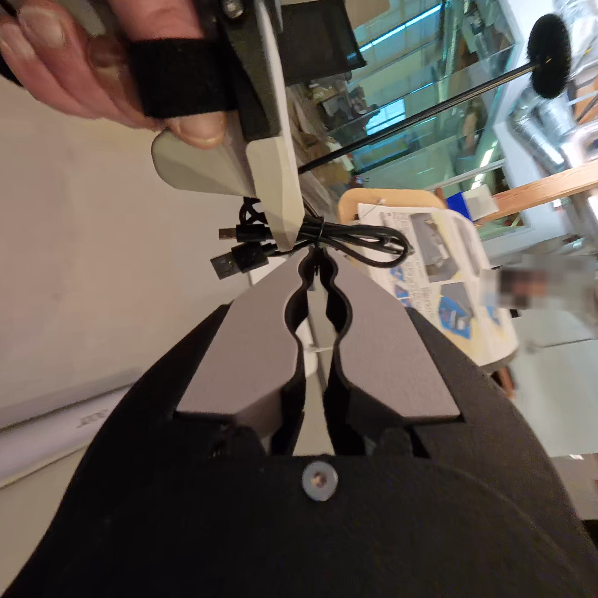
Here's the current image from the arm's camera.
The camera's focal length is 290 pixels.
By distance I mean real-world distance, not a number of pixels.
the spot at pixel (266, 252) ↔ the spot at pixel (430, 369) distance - 4.1 in
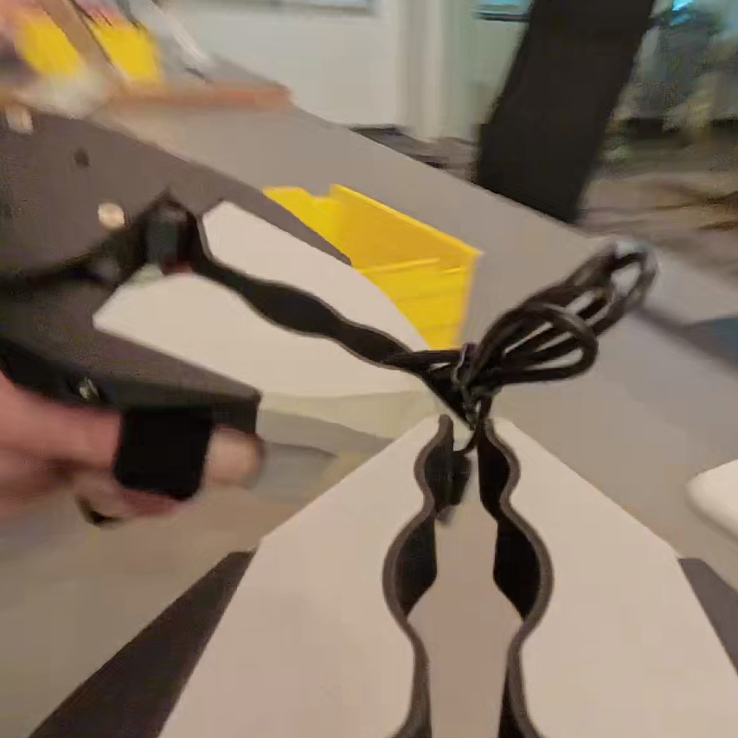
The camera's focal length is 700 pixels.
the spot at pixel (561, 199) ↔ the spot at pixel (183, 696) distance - 53.7 in
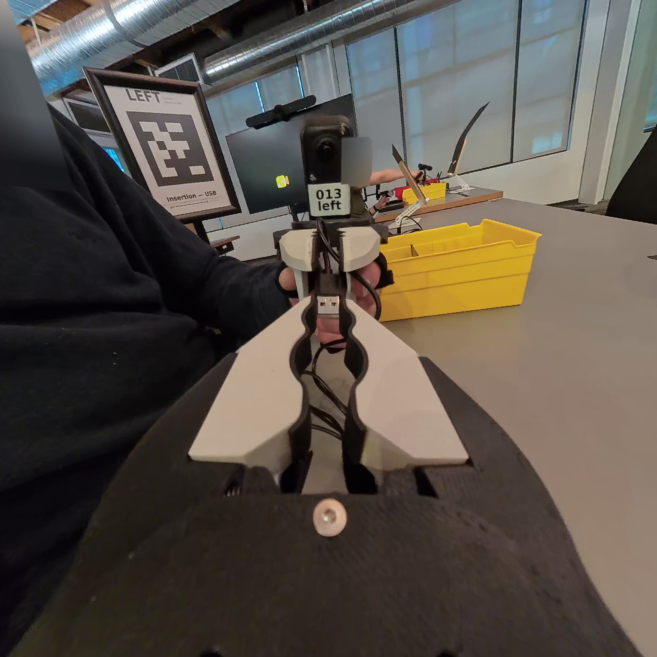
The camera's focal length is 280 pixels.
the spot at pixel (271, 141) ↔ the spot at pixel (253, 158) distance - 12.7 in
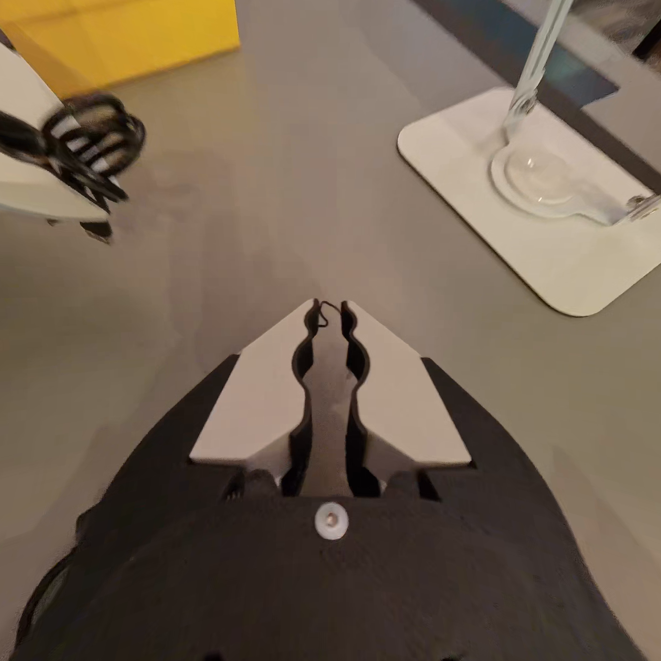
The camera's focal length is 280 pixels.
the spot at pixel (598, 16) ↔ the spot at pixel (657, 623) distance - 118.9 in
